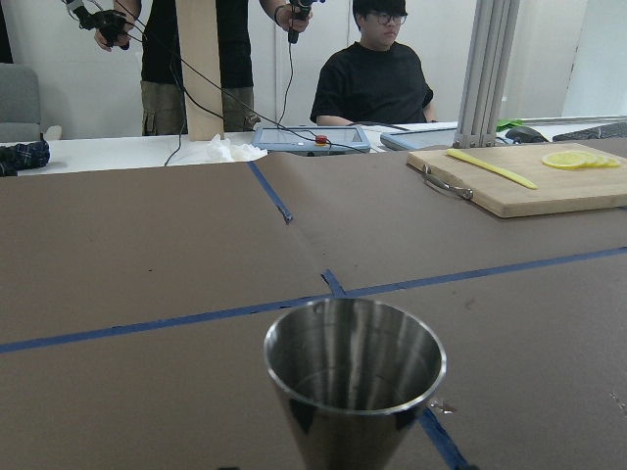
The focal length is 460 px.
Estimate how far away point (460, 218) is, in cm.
51.3
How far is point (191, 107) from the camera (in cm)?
121.2
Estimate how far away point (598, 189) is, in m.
0.562
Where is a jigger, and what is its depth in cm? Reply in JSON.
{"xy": [358, 366], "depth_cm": 14.8}
